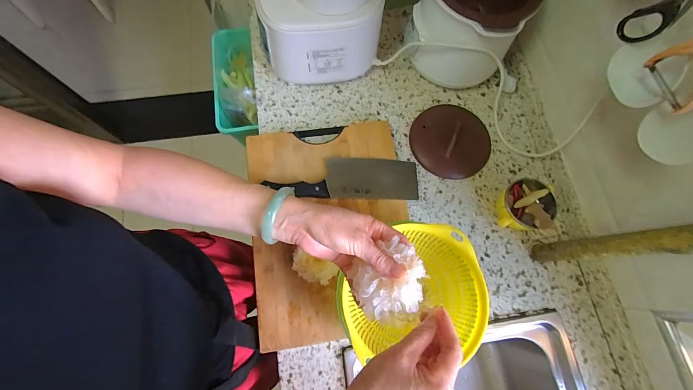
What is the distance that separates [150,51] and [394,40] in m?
2.042

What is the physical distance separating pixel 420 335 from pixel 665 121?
1.150 feet

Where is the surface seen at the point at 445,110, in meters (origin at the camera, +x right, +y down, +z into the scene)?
(0.213, -0.181, 0.655)

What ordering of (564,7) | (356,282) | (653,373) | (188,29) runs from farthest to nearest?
(188,29)
(564,7)
(653,373)
(356,282)

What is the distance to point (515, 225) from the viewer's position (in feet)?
1.886

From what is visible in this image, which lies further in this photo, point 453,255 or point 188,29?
point 188,29

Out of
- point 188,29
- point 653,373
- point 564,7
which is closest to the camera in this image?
point 653,373

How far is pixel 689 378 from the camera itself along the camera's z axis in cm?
45.1

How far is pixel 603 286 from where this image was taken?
53.7 centimetres

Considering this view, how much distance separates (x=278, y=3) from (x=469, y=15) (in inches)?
12.60

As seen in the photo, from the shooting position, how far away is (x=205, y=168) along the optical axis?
0.341m

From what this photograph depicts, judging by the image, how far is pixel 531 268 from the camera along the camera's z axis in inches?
22.79

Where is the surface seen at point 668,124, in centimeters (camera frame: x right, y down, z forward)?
(34.7, -7.6, 32.9)

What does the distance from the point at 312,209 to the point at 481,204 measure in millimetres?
423

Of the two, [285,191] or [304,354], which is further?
[304,354]

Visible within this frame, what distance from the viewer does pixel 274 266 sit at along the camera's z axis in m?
0.536

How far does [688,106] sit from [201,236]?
25.22 inches

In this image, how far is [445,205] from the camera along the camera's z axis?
61.1cm

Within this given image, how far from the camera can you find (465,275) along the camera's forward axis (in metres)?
0.491

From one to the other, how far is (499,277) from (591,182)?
0.778ft

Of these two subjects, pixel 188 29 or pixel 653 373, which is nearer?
pixel 653 373

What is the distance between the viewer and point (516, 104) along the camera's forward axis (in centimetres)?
68.0

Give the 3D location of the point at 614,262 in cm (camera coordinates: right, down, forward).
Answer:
(44.8, 11.4, 51.1)
